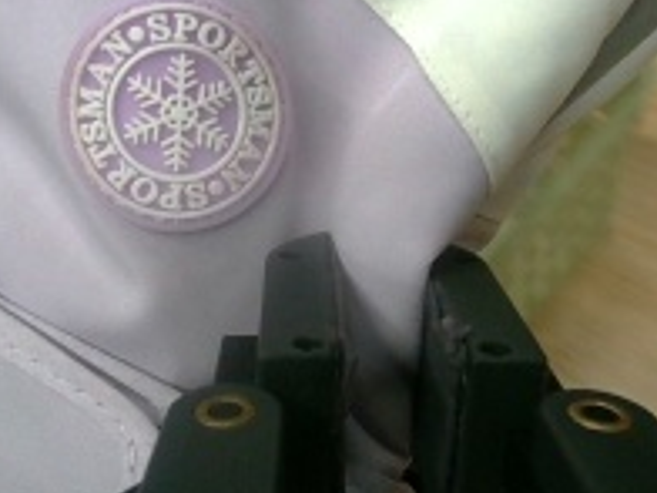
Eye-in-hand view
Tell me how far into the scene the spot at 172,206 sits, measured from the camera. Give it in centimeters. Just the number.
9.0

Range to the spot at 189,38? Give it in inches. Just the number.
3.5

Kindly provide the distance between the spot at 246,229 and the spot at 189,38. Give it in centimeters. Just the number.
2.5

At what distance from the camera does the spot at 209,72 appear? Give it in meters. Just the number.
0.090

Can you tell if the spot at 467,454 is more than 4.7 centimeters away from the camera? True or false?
True.

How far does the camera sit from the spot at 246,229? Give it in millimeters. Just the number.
93

